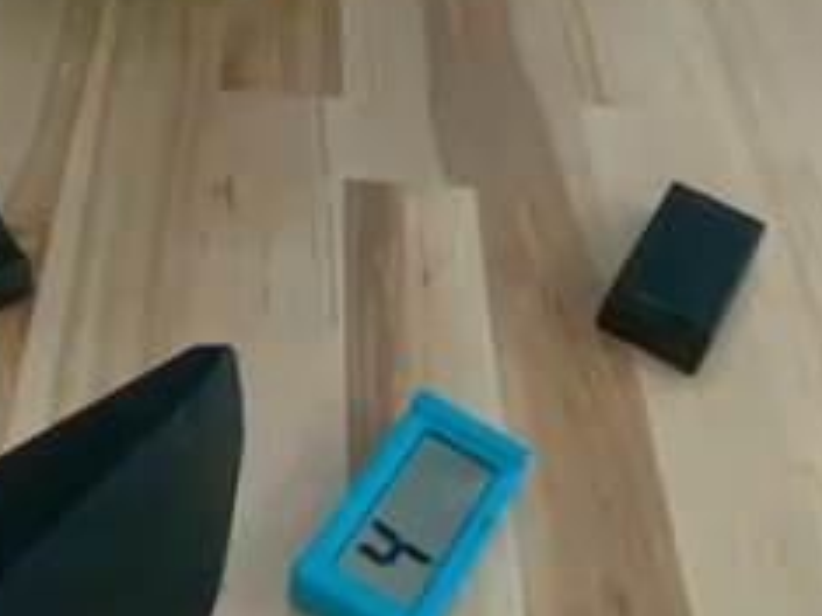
left or right: which way must the black block at (x=687, y=264) shift to be centred horizontally in the frame?
[A] left
[B] right
Answer: A
quick one: does the black block at (x=687, y=264) move right or left to get to the blue clock?
[A] right
[B] left
Answer: B
Is the black block at (x=687, y=264) under 2 centimetres wide?
[A] No
[B] Yes
Answer: A
To get the black block at (x=687, y=264) onto the blue clock, is the required image direction down or up?
[A] down
[B] up
Answer: A
